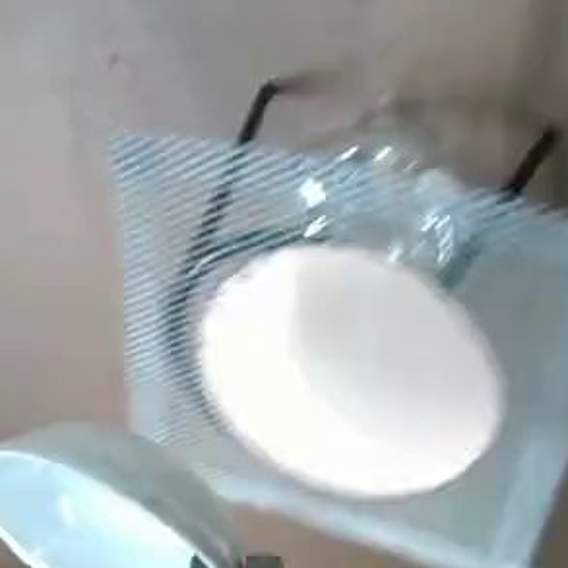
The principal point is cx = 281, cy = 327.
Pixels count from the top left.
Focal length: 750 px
I need the 3D location of the thin white lid in the camera's coordinate frame (x right, y down, z forward). What is it in cm? -> (-4.1, 4.3, 16.7)
in camera coordinates (x right, y down, z forward), what is the position of the crucible? use cm. -> (1.8, 1.1, 20.0)
